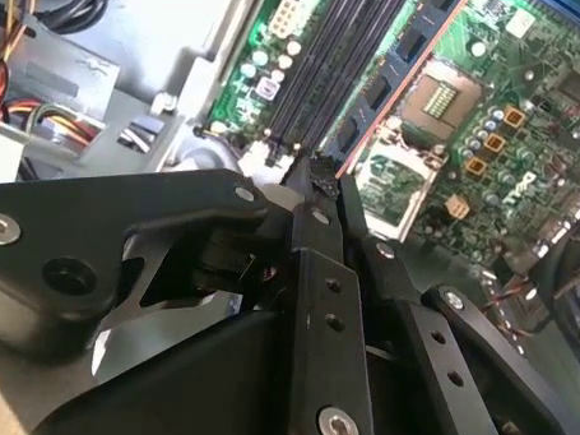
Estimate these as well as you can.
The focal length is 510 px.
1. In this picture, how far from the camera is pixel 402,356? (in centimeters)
approx. 8.9 cm
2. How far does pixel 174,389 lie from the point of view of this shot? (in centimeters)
approx. 6.6 cm
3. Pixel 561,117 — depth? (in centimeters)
approx. 30.8 cm
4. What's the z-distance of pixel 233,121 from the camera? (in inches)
approx. 12.4 in
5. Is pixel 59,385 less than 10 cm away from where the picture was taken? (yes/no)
yes
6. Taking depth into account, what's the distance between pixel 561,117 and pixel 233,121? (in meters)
approx. 0.204 m
